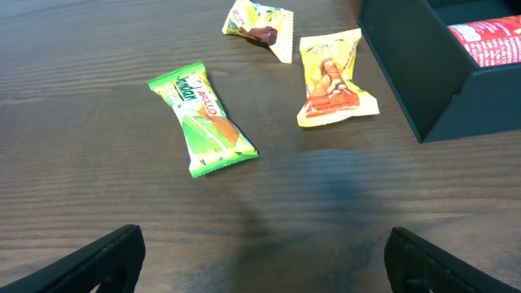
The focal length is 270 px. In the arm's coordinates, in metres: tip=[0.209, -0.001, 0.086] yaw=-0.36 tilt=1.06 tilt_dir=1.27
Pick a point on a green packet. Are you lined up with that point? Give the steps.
Green packet: at (220, 146)
Where the gripper would land if lowered straight down: (277, 281)
Gap right in the image: about -0.042 m
Gap up in the image: about 0.094 m
Image right, in the arm's axes = (cos(yaw), sin(yaw)) = (cos(-0.36), sin(-0.36)) = (0.936, -0.352)
Image up, in the arm's axes = (-sin(yaw), cos(yaw)) = (0.352, 0.936)
Move = gap right * image right + gap up * image up = -0.042 * (0.936, -0.352) + 0.094 * (0.352, 0.936) = (-0.006, 0.103) m
Goal = tip + move = (0.209, -0.001) + (-0.006, 0.103) = (0.203, 0.102) m
Length of the move = sqrt((-0.006)^2 + 0.103^2) = 0.103 m
Lined up (within 0.02 m)? 0.103 >= 0.02, so no
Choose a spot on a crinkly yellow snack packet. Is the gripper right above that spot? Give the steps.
Crinkly yellow snack packet: at (261, 23)
Where the gripper would land if lowered straight down: (277, 281)
Gap right in the image: about -0.008 m
Gap up in the image: about 0.250 m
Image right, in the arm's axes = (cos(yaw), sin(yaw)) = (cos(-0.36), sin(-0.36)) = (0.936, -0.352)
Image up, in the arm's axes = (-sin(yaw), cos(yaw)) = (0.352, 0.936)
Move = gap right * image right + gap up * image up = -0.008 * (0.936, -0.352) + 0.250 * (0.352, 0.936) = (0.081, 0.237) m
Goal = tip + move = (0.209, -0.001) + (0.081, 0.237) = (0.290, 0.236) m
Length of the move = sqrt(0.081^2 + 0.237^2) = 0.250 m
Lined up (within 0.02 m)? 0.250 >= 0.02, so no
